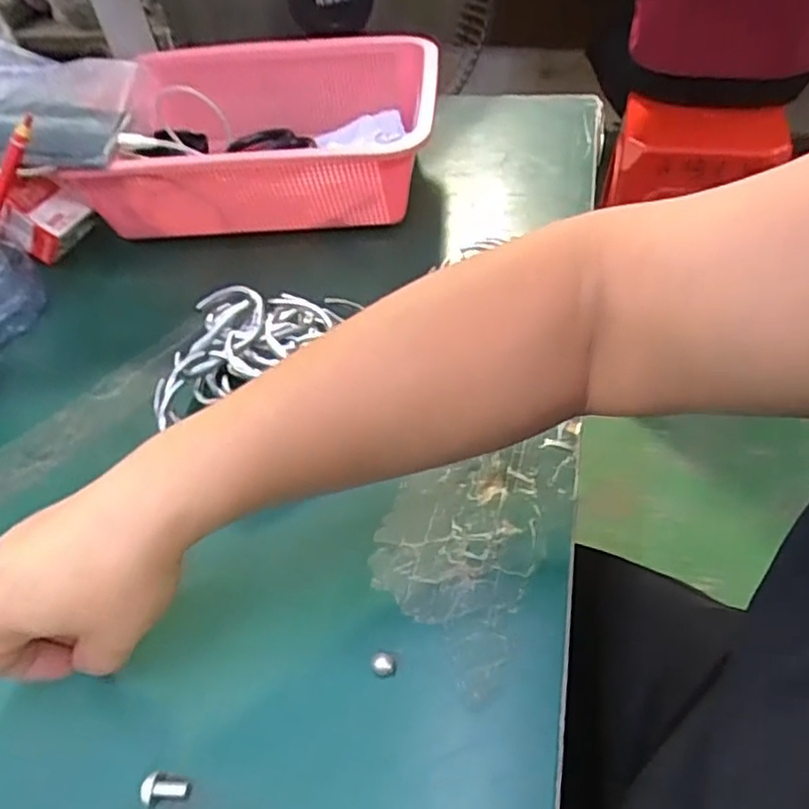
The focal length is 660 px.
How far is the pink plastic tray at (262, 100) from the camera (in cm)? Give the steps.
Opposite edges: (52, 176), (415, 155)
True size ≈ 31.3 cm
Apparent size = √((415 - 52)² + (176 - 155)²) = 364 px
Distance from the camera = focal length · true size / apparent size = 660 · 31.3 / 364 = 56.8 cm
